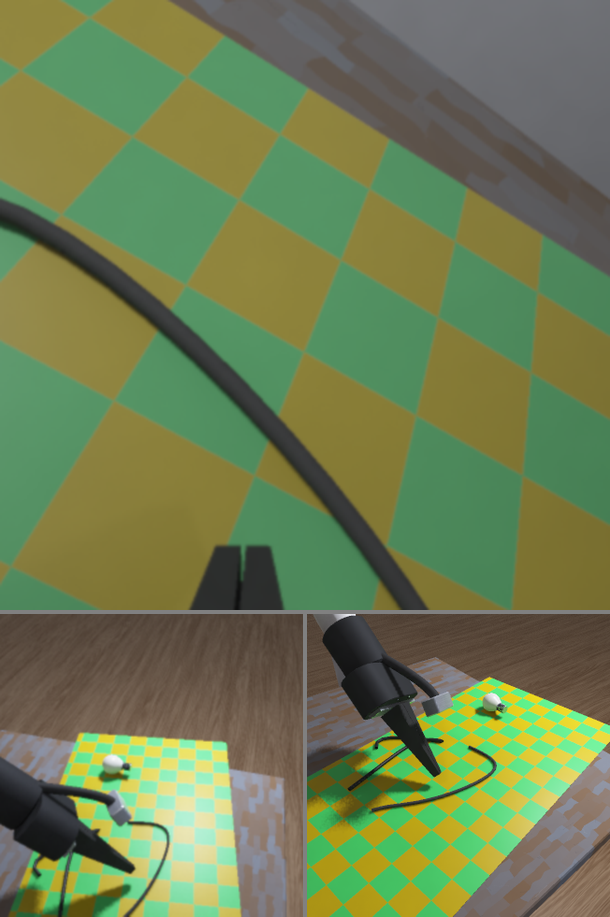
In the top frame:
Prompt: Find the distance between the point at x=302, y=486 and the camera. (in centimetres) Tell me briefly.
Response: The camera is separated from the point at x=302, y=486 by 11.9 cm.

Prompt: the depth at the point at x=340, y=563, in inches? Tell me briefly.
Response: The point at x=340, y=563 lies at roughly 4.5 in from the camera.

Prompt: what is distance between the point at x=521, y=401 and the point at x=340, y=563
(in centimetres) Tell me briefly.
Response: Measured point to point, the point at x=521, y=401 and the point at x=340, y=563 are 8.0 cm apart.

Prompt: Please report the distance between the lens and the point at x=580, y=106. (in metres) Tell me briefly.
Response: Measured from the camera, the point at x=580, y=106 is 0.493 m away.

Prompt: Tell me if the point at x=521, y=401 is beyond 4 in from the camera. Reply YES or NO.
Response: YES

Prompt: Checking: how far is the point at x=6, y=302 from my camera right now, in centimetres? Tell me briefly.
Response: The distance between the lens and the point at x=6, y=302 is 10.9 cm.

